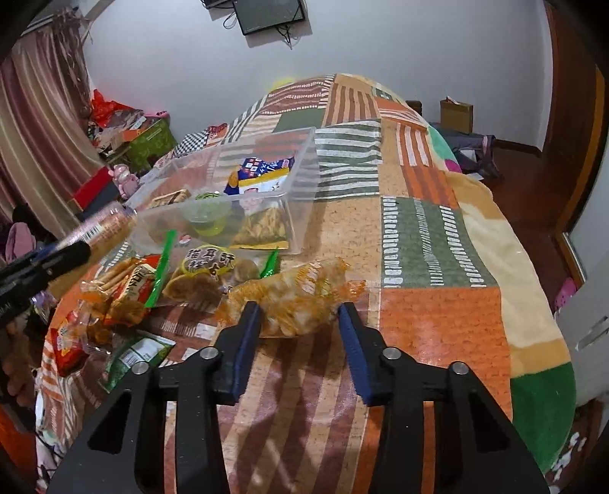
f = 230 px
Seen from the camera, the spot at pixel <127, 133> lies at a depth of 45.5 in.
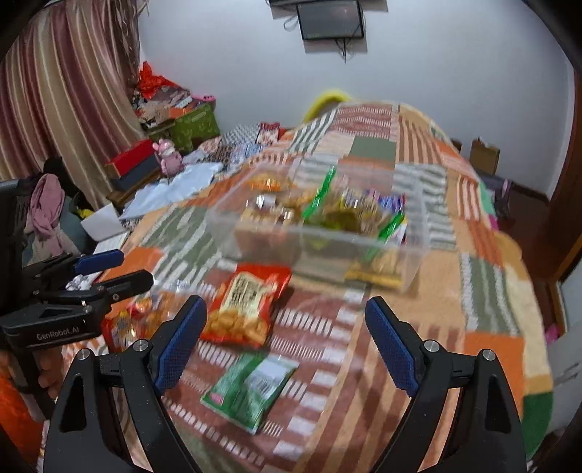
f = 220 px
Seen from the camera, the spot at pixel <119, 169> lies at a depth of 34.5 in.
